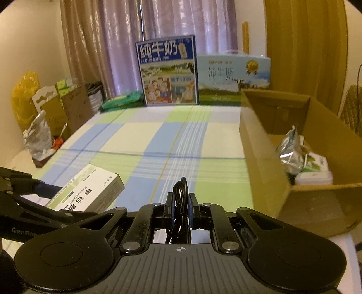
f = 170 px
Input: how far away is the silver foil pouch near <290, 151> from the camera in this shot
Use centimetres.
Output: 27.8cm.
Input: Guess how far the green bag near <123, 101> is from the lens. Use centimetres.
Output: 67.5cm.
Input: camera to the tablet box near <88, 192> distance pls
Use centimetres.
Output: 17.7cm.
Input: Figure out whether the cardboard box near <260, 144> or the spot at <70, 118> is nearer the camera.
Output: The cardboard box near <260, 144>.
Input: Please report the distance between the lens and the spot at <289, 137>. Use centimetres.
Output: 29.6cm.
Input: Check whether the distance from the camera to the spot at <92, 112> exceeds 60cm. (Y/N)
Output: Y.
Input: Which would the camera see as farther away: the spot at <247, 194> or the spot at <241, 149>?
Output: The spot at <241, 149>.
